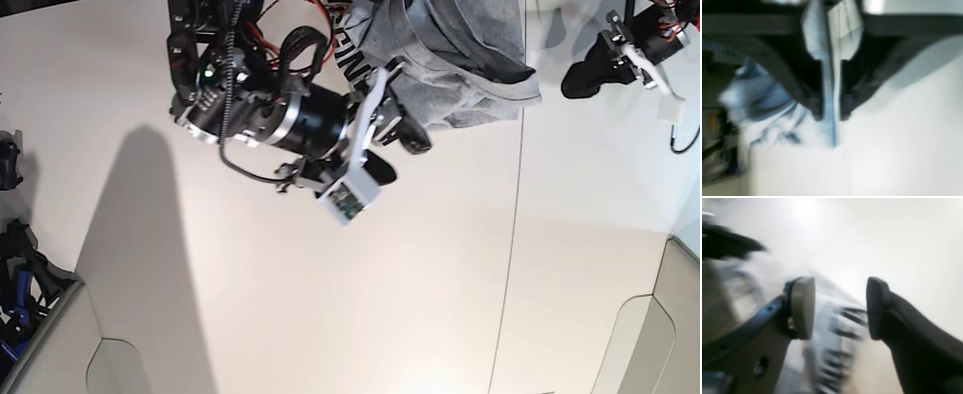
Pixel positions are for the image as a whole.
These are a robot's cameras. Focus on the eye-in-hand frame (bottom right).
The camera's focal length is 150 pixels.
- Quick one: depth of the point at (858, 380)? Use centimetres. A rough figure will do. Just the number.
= 21
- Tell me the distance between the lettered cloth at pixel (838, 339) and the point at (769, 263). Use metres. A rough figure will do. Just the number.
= 0.22
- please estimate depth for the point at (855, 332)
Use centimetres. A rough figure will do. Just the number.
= 23
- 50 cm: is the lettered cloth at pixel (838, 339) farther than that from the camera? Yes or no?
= No
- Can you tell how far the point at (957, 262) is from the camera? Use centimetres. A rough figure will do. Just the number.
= 22
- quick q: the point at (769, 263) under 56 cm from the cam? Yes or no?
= Yes
